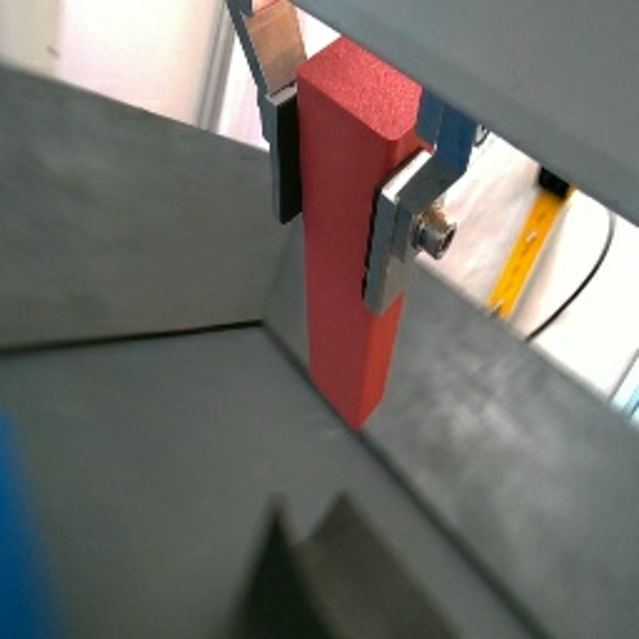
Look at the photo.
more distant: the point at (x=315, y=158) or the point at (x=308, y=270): The point at (x=308, y=270)
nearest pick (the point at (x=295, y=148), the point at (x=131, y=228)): The point at (x=295, y=148)
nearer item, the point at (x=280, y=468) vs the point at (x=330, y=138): The point at (x=330, y=138)
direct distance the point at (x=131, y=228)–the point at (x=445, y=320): 392 millimetres
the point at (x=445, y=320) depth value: 509 millimetres
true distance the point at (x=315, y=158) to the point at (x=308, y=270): 50 millimetres
